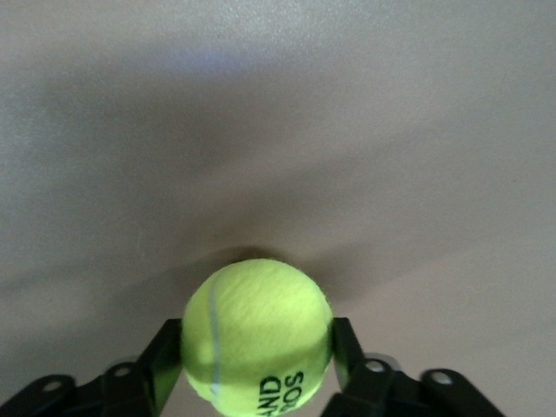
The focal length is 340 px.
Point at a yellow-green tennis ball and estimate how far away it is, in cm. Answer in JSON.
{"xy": [257, 349], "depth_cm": 12.1}
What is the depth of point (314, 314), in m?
0.132
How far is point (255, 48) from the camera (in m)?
0.132
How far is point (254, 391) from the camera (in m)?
0.122
